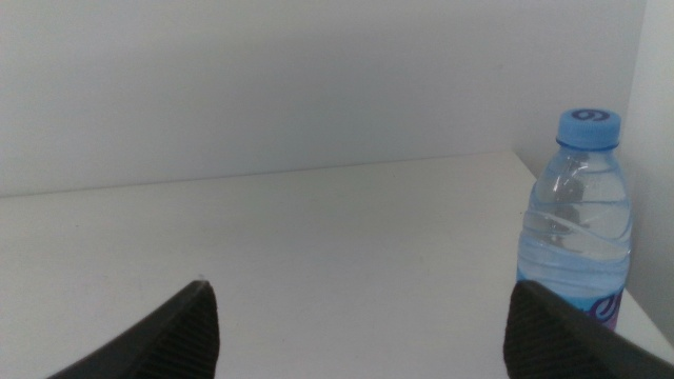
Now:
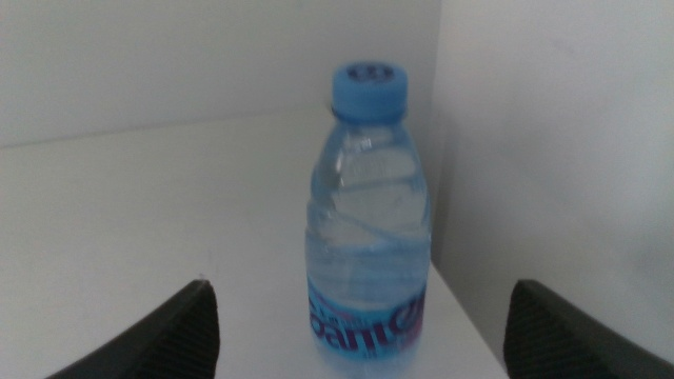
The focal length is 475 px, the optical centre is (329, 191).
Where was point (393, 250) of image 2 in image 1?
[599, 253]
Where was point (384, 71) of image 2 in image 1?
[602, 114]
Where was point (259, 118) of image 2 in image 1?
[450, 157]
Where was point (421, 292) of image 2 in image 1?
[619, 294]
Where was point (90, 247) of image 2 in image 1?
[327, 246]
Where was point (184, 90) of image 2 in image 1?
[391, 132]
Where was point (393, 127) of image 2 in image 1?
[606, 158]
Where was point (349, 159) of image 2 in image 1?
[567, 179]
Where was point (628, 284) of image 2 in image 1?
out of view
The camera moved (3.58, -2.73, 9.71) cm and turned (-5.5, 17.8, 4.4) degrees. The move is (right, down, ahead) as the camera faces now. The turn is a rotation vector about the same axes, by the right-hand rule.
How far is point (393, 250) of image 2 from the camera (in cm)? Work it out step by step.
Same point in image 1: (599, 253)
Lens distortion: small
With the camera's turn undone = (599, 253) rotated by (5.5, -17.8, -4.4) degrees = (429, 189)
Shift in y = 189 − 250 = -61 px
Pixels from centre = 189 − 191 = -2 px
Depth = (focal length × move down − pixels from centre × move ahead) ÷ shift = (475 × (-2.73) − (-2) × 9.71) ÷ (-61) = (-1296.75 − (-19.42)) ÷ (-61) = -1277.33 ÷ (-61) = 20.9 cm
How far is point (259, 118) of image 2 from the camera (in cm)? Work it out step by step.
Same point in image 1: (450, 157)
Lens distortion: small
With the camera's turn undone = (450, 157) rotated by (5.5, -17.8, -4.4) degrees = (296, 109)
Shift in x = 296 − 259 = 37 px
Pixels from centre = 296 − 329 = -33 px
Depth = (focal length × move right − pixels from centre × move ahead) ÷ shift = (475 × 3.58 − (-33) × 9.71) ÷ 37 = (1700.5 − (-320.43)) ÷ 37 = 2020.93 ÷ 37 = 54.6 cm
